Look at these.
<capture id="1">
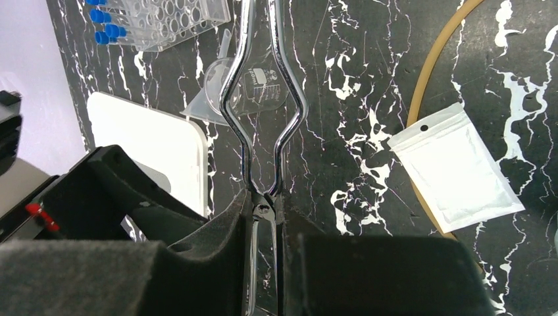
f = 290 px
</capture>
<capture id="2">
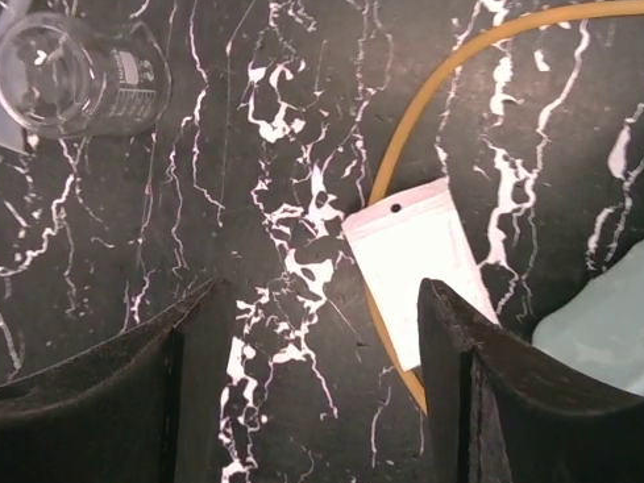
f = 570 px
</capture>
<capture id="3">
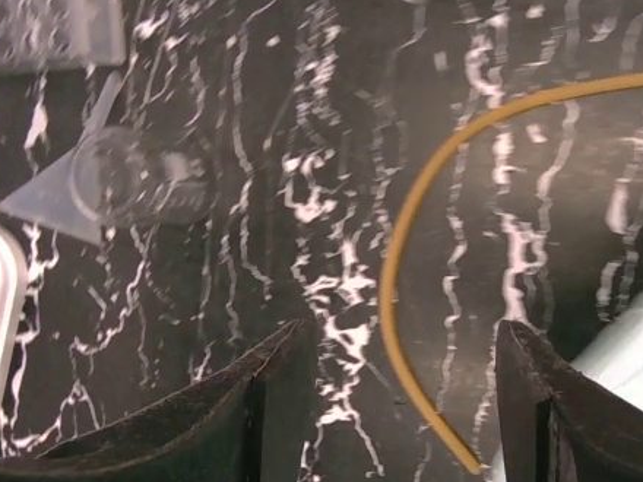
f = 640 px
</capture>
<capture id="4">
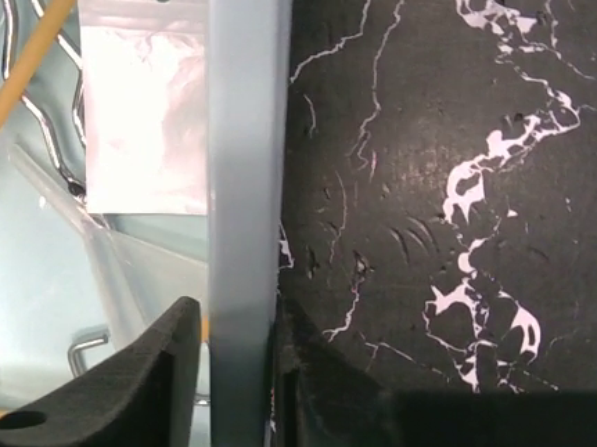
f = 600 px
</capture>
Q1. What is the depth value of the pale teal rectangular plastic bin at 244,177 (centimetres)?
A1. Roughly 10.2 centimetres

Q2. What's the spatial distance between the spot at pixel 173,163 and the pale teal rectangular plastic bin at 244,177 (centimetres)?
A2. Roughly 15.2 centimetres

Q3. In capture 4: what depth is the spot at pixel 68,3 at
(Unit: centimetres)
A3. Roughly 21.5 centimetres

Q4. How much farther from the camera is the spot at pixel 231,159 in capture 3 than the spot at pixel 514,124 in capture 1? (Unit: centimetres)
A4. 20.6 centimetres

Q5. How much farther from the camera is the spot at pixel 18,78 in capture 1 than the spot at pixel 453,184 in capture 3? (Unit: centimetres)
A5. 17.6 centimetres

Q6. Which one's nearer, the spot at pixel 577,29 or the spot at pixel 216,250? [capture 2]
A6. The spot at pixel 577,29

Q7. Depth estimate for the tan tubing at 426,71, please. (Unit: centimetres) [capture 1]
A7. Roughly 21.9 centimetres

